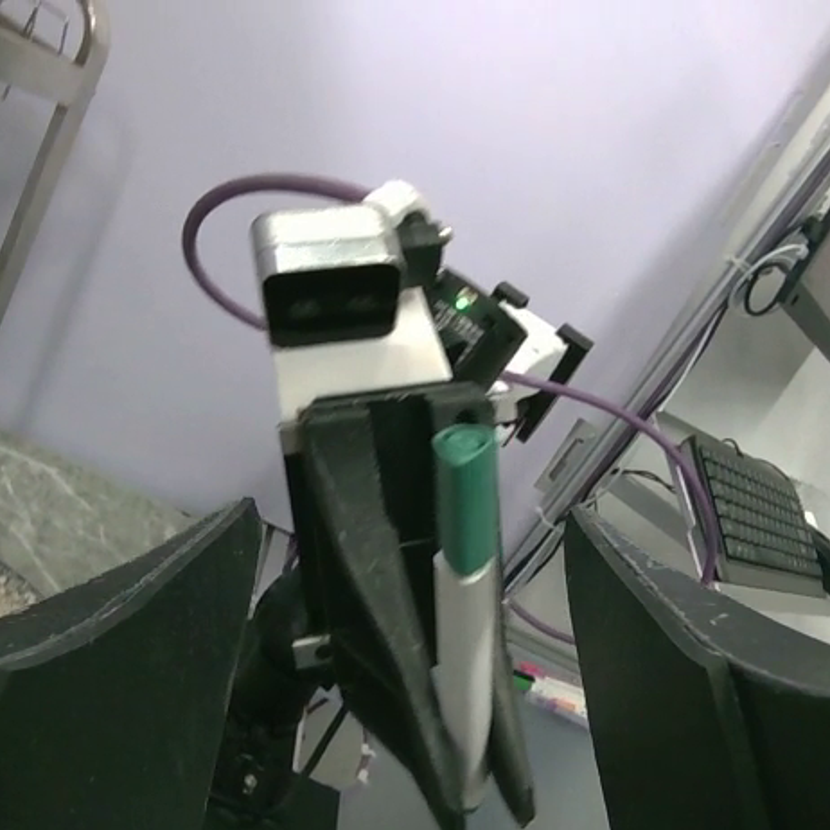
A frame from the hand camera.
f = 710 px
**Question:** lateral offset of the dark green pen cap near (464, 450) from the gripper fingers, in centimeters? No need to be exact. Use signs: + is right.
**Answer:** 1

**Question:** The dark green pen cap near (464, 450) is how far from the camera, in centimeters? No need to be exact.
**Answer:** 14

